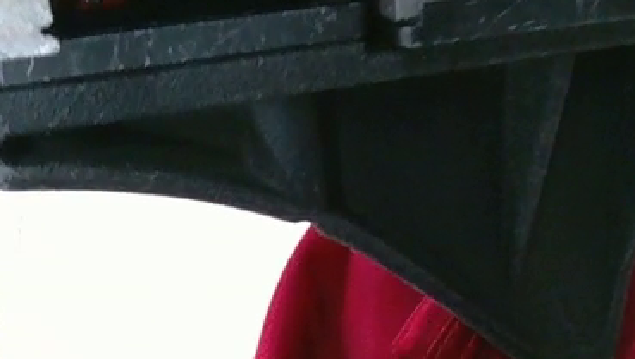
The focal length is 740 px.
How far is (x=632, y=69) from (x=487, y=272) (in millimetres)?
40

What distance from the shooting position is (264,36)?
0.287 ft

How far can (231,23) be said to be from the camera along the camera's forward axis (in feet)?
0.282

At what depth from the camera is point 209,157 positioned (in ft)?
0.323

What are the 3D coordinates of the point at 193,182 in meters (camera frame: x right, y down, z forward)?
(-0.016, 0.001, 0.096)

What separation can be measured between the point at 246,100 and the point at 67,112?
2.0cm

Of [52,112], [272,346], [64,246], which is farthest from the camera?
[64,246]

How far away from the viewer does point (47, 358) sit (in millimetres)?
294

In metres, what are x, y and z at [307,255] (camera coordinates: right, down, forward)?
(-0.002, 0.019, 0.183)

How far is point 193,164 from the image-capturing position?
97 millimetres

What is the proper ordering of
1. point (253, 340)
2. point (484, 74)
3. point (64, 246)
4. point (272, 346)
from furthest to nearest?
1. point (64, 246)
2. point (253, 340)
3. point (272, 346)
4. point (484, 74)

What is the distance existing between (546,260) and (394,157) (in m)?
0.037

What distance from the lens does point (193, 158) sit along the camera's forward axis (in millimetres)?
97

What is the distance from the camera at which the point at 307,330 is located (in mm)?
180

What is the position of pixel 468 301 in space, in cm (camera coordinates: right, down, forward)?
(2.6, 2.1, 12.5)

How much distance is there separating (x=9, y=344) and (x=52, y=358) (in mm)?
31

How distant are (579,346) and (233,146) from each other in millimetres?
80

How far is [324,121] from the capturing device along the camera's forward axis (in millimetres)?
102

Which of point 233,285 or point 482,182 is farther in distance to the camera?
point 233,285

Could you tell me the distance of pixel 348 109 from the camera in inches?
4.12

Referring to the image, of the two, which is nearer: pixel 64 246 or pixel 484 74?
pixel 484 74

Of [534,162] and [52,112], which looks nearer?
[52,112]
